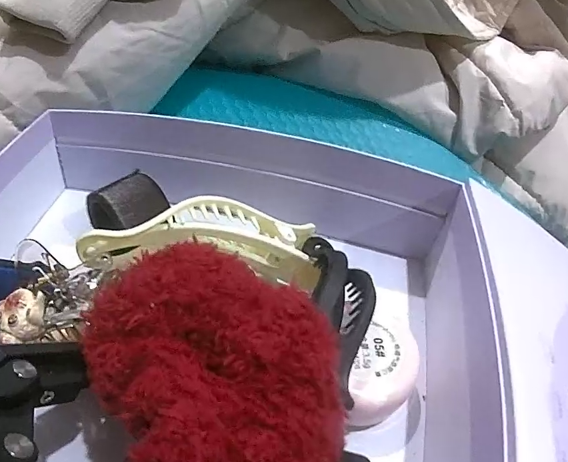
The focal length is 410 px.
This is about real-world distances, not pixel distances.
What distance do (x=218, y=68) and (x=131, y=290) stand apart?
0.222 meters

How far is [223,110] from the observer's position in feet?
0.860

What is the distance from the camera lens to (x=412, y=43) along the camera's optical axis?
0.251 m

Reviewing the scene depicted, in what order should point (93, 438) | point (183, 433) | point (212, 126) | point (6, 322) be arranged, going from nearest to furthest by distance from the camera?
point (183, 433) < point (6, 322) < point (93, 438) < point (212, 126)

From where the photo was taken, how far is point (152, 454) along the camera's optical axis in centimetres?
7.1

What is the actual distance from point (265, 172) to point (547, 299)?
146 millimetres

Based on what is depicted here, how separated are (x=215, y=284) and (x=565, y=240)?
31.4 centimetres

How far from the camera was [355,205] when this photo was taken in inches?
8.24

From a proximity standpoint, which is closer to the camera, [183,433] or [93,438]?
[183,433]

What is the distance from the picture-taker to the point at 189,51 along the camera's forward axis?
22.7cm

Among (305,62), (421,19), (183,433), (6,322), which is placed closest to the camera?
(183,433)

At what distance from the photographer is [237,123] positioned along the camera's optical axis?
0.258m

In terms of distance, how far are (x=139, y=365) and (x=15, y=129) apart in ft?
0.581

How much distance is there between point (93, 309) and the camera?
0.106 metres

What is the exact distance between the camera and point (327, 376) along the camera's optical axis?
9.1 centimetres

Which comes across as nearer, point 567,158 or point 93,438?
point 93,438

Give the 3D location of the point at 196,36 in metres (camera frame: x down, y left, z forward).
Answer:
(-0.118, 0.048, 0.222)

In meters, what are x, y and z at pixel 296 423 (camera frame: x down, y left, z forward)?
(0.040, -0.003, 0.079)

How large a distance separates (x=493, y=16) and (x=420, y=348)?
10.89 inches

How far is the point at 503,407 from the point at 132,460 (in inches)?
4.18

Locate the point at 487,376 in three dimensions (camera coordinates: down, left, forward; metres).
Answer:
(0.046, -0.071, 0.121)

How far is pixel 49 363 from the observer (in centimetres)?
10.1
